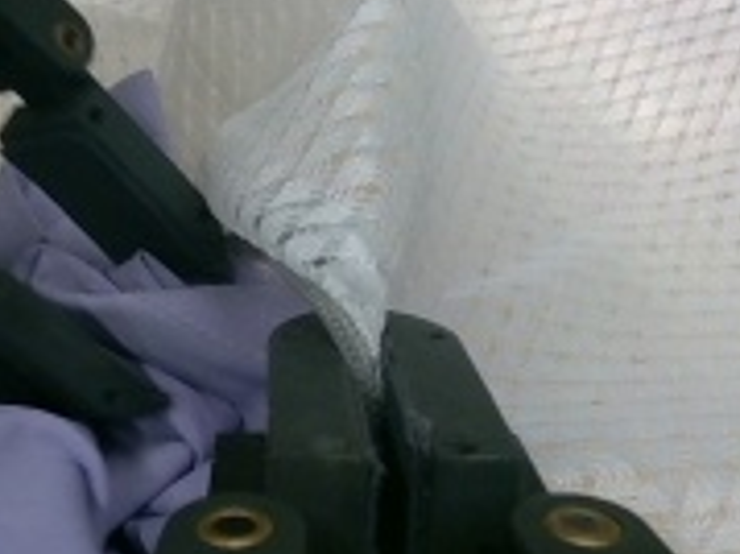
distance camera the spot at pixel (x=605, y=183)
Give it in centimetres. 24 cm
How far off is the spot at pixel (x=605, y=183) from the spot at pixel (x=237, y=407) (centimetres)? 12 cm
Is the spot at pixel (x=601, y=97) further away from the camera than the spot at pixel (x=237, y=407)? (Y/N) Y
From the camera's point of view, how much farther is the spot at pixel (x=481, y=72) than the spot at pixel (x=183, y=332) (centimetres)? 8 cm
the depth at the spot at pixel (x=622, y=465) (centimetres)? 19 cm
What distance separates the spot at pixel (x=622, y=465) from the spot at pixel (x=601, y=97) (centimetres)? 10 cm
